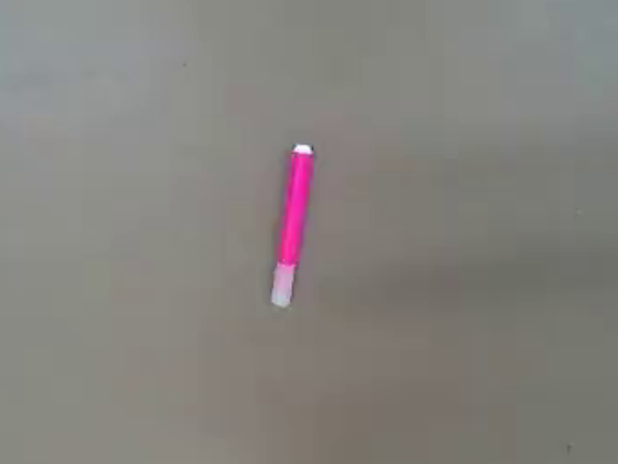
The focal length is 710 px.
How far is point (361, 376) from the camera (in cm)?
60.5
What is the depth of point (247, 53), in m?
0.546
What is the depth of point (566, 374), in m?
0.607
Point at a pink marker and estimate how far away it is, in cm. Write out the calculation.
Position in the image: (298, 187)
Endpoints: (280, 307), (303, 145)
Size in the image = √((303 - 280)² + (307 - 145)²) = 164 px
True size ≈ 13.1 cm
Depth = focal length · true size / size in the image = 710 · 13.1 / 164 = 56.7 cm
